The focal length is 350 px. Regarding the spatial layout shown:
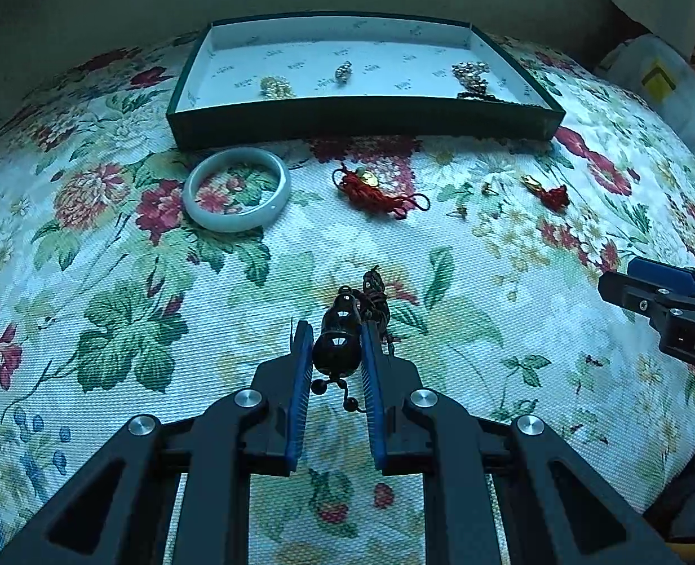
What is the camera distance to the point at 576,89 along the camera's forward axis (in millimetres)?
355

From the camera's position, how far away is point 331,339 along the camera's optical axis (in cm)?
11.4

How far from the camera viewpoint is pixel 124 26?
351mm

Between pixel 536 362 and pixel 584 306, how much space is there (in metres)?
0.059

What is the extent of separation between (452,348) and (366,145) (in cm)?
15.7

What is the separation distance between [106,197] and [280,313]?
0.531 ft

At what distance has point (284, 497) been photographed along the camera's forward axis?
0.130m

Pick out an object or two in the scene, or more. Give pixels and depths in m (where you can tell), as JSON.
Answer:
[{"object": "black gourd pendant", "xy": [336, 343], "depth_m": 0.113}, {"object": "plastic bag", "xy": [676, 92]}, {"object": "dark green tray", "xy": [366, 120], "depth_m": 0.232}, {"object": "red-tasselled gold charm", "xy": [375, 190], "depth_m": 0.203}, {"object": "pale jade bangle", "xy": [238, 189]}]

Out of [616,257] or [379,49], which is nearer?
[616,257]

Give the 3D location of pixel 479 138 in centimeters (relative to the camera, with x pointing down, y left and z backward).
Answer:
(-11.8, -11.2, -25.9)

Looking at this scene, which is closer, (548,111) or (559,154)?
(548,111)

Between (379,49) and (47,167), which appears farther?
(379,49)

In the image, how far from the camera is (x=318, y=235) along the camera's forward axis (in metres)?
0.198

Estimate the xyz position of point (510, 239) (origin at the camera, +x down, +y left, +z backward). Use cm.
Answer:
(-2.6, -10.7, -20.9)

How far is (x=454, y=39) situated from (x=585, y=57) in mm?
558

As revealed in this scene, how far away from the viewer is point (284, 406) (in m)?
0.077

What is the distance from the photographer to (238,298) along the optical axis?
0.175m

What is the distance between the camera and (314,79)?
283mm
